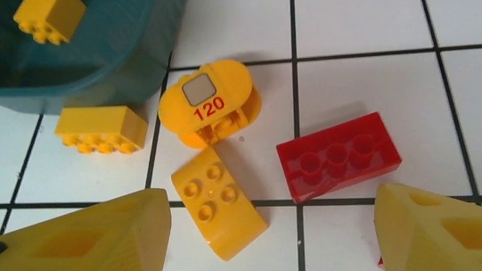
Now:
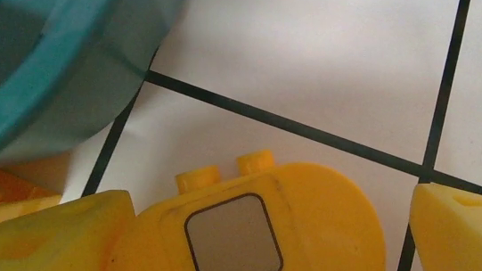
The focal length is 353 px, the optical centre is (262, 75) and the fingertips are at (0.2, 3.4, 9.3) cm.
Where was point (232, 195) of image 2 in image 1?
[196, 75]
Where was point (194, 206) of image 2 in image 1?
[184, 82]
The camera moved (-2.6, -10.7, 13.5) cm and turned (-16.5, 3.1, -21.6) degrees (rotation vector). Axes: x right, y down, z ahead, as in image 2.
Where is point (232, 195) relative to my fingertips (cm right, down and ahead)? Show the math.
Match in image 1: (196, 75)
Lens distortion: small
Without the rotation = (196, 75) rotated by (16.5, -3.1, 21.6) degrees = (197, -58)
Disparity in y = -58 - 195 = -253 px
Pixels from centre = -58 - 75 = -133 px
Depth = (focal length * move down - pixels from centre * move ahead) / disparity = (353 * (-10.7) - (-133) * 13.5) / (-253) = (-3777.1 - (-1795.5)) / (-253) = -1981.6 / (-253) = 7.8 cm
Right of the camera = (x - centre x) * depth / focal length = (232 - 262) * 7.8 / 353 = -0.7 cm
Down from the camera = (y - centre y) * depth / focal length = (195 - 75) * 7.8 / 353 = 2.7 cm
From the fingertips = (right, down, depth) - fingertips = (-0.7, 2.7, 7.8) - (0.2, 3.4, 9.3) = (-0.9, -0.7, -1.5) cm
Between the fingers? maybe
